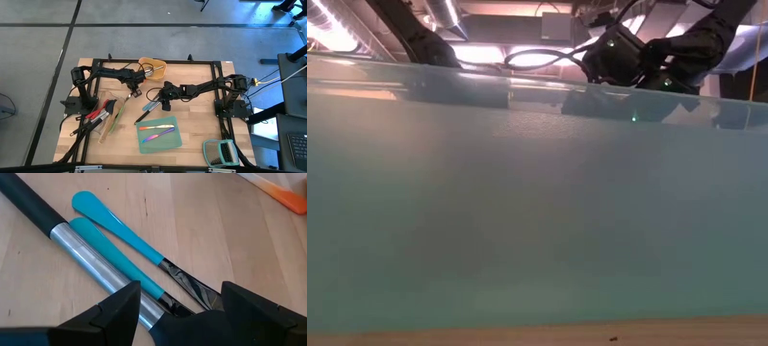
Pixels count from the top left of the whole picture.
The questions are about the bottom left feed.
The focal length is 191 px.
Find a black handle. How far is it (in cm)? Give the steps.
Location: (19, 193)
Opposite edges: (10, 200), (26, 184)
Span in pixels = sqrt((26 - 10)^2 + (200 - 184)^2) = 23 px
Real span ≈ 1.9 cm
Depth = focal length * real span / span in pixels = 191 * 1.9 / 23 = 15.8 cm
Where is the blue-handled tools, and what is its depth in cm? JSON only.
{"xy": [125, 240], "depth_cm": 16.3}
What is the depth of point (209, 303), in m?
0.151
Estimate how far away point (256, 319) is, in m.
0.072
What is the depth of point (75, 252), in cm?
14.6
